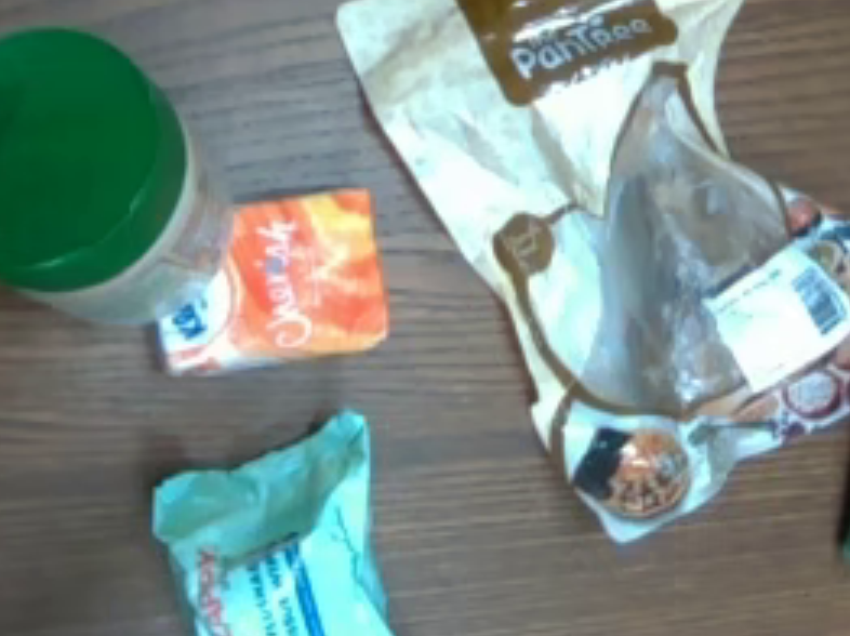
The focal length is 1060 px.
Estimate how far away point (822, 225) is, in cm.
38.1
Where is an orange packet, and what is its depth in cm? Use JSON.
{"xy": [290, 306], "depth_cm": 34.2}
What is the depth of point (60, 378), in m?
0.34
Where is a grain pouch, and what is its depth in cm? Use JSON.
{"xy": [721, 319], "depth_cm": 37.8}
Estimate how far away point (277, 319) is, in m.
0.34
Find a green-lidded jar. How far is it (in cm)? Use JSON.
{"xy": [66, 193], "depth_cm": 26.5}
